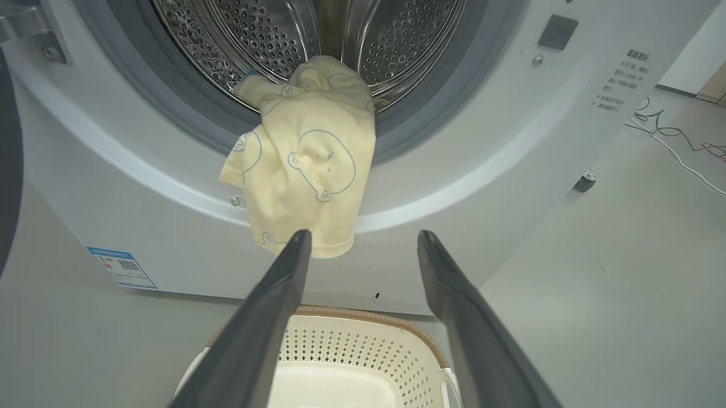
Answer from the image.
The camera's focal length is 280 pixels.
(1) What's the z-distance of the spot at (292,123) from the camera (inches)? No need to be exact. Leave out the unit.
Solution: 11
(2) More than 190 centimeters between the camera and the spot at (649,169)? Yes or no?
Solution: no
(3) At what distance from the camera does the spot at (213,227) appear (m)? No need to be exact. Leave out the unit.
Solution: 0.34
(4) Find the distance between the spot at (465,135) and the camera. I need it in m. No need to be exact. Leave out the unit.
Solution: 0.27
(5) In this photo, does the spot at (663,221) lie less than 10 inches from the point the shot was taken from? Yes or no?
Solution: no
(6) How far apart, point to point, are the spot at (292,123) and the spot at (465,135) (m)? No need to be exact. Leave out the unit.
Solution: 0.17
